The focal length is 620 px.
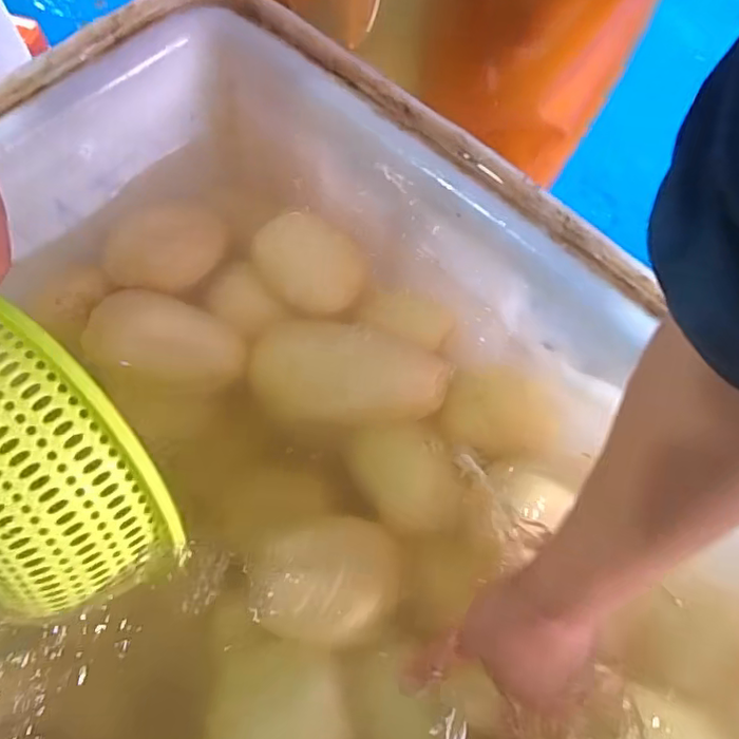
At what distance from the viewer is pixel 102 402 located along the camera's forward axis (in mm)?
343

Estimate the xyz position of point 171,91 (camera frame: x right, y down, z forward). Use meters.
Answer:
(-0.151, -0.212, 0.475)

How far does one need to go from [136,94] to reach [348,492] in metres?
0.33

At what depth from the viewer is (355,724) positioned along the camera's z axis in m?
0.41

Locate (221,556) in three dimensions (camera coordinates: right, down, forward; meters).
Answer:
(-0.098, 0.123, 0.397)

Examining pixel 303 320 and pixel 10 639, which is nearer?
pixel 10 639

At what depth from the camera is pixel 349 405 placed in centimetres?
46.8

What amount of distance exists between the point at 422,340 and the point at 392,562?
17.5 centimetres

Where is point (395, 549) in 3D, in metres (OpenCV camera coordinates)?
(0.018, 0.129, 0.437)

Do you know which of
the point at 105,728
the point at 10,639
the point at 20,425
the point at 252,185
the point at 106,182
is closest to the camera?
the point at 20,425

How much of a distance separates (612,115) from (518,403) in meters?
0.30

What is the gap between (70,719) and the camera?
16.24 inches

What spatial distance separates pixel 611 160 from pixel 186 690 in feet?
1.89

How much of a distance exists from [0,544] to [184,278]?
0.25m

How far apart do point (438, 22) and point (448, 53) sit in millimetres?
24

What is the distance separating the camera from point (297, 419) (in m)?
0.47

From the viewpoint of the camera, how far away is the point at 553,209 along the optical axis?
1.293 ft

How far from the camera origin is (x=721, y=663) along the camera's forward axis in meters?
0.42

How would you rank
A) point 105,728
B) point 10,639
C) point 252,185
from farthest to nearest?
point 252,185
point 105,728
point 10,639

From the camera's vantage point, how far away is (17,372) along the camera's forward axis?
33.7 centimetres

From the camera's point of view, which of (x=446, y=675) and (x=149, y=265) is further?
(x=149, y=265)

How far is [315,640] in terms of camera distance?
39.6 cm

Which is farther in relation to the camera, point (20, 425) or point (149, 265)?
point (149, 265)
